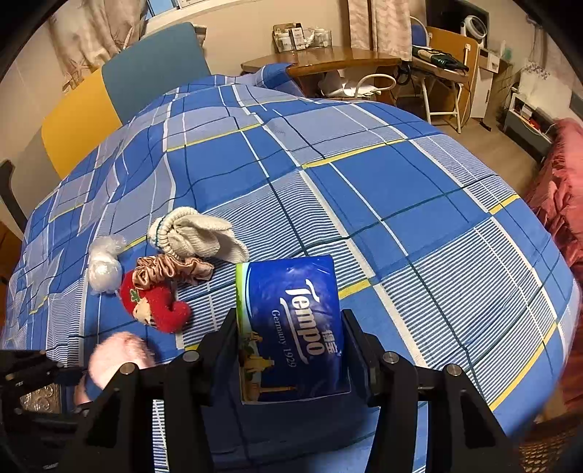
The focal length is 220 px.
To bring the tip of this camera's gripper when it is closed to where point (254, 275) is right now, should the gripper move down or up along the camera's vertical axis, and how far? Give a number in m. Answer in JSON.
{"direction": "up", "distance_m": 0.026}

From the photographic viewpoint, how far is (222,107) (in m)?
0.39

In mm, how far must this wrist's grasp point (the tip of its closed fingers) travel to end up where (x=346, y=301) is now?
56

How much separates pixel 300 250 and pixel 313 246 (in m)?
0.01

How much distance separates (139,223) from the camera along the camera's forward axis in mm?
267

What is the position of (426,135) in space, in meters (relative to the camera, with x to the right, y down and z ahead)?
(0.216, -0.189, 0.267)

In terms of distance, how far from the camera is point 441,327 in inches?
5.42

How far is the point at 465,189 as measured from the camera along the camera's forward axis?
20.3cm

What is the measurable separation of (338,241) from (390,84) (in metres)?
0.81

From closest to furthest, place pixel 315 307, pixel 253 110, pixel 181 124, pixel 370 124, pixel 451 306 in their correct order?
1. pixel 315 307
2. pixel 451 306
3. pixel 370 124
4. pixel 181 124
5. pixel 253 110

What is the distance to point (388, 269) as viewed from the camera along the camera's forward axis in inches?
6.79

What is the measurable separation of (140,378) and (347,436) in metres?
0.13

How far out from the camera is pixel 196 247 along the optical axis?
0.547 ft

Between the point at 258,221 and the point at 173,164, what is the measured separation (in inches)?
7.67

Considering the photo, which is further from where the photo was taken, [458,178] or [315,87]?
[315,87]

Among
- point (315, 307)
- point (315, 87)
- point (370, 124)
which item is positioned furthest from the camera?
point (315, 87)

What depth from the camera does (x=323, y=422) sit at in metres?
0.12

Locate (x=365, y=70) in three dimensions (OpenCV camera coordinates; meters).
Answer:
(0.287, -0.699, 0.596)

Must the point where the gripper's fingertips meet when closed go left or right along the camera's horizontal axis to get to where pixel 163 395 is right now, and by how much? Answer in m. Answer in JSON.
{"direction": "left", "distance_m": 0.048}

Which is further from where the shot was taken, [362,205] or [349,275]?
[362,205]

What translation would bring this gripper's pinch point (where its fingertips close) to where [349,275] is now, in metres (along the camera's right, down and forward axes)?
(0.047, -0.020, 0.047)

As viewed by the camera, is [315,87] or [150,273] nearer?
[150,273]

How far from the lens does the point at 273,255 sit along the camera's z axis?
19.8 cm

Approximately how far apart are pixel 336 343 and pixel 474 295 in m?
0.14

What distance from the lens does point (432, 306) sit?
0.15m

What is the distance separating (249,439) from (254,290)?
11.6 centimetres

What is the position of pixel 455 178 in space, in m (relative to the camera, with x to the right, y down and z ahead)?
(0.209, -0.097, 0.214)
